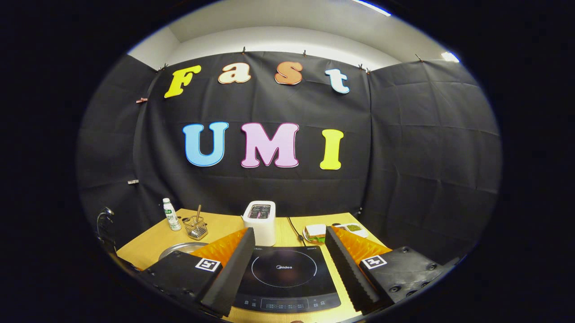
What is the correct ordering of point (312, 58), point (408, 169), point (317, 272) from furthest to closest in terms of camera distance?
1. point (312, 58)
2. point (408, 169)
3. point (317, 272)

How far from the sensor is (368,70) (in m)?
0.994

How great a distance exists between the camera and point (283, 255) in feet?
1.398

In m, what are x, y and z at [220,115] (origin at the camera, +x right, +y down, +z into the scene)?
(-0.454, -0.380, 0.849)

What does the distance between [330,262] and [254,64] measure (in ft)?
4.626

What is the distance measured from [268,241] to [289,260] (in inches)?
6.27

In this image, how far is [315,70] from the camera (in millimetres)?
916

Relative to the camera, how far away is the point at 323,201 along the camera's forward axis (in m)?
1.035

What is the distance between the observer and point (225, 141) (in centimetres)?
87.8

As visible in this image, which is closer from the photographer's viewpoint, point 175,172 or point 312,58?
point 175,172

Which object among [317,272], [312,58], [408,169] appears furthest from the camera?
[312,58]

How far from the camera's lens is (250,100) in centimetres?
87.3

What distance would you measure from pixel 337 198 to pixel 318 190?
189 millimetres

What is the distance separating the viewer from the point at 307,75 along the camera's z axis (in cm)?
91.1

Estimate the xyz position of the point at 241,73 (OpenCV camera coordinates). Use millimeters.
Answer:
(-347, -770, 829)

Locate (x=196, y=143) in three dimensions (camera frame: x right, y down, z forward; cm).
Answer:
(-62.5, -16.3, 83.3)

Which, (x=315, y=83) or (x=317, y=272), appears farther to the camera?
(x=315, y=83)

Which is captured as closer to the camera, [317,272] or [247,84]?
[317,272]

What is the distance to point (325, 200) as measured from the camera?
1037 millimetres

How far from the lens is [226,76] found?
81.1cm

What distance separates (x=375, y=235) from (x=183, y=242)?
1331 mm

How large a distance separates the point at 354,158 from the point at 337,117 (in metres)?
0.378

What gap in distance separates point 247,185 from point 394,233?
3.878ft
